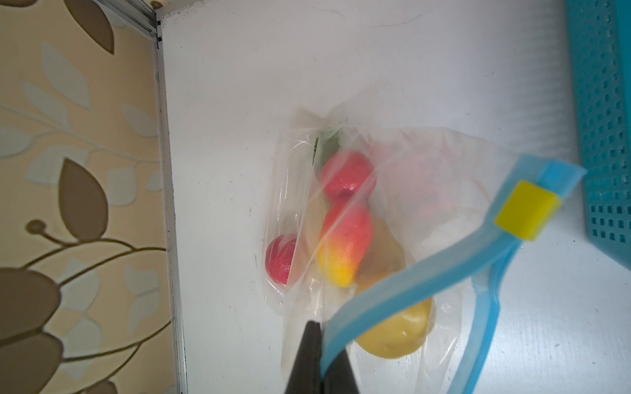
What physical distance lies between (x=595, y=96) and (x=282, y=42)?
353 mm

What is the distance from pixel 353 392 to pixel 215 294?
367 millimetres

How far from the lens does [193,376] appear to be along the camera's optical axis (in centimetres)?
38.2

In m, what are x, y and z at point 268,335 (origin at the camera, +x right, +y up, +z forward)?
(-0.068, -0.187, 0.342)

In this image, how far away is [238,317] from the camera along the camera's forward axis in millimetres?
358

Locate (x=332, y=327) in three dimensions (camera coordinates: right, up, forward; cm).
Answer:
(0.6, -4.4, 8.5)

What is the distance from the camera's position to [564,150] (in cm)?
23.9

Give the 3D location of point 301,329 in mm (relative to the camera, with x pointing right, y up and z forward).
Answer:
(-20, -169, 321)

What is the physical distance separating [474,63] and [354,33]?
15.2 cm

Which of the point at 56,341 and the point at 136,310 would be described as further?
the point at 136,310

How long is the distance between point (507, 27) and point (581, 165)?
0.160 metres

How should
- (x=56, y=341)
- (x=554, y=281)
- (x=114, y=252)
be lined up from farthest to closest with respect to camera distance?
(x=114, y=252), (x=56, y=341), (x=554, y=281)

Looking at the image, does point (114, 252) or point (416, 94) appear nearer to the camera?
point (416, 94)

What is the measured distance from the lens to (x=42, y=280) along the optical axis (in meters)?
0.303

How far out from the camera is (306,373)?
6.7cm

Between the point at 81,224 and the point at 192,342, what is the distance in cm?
23.1

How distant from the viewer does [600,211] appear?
205mm

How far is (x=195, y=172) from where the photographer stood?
15.49 inches

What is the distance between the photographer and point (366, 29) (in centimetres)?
31.1

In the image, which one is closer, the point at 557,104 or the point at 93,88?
the point at 557,104

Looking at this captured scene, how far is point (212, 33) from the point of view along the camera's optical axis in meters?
0.393

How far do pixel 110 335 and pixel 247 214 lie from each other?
10.46 inches

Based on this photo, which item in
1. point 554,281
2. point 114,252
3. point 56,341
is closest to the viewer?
point 554,281
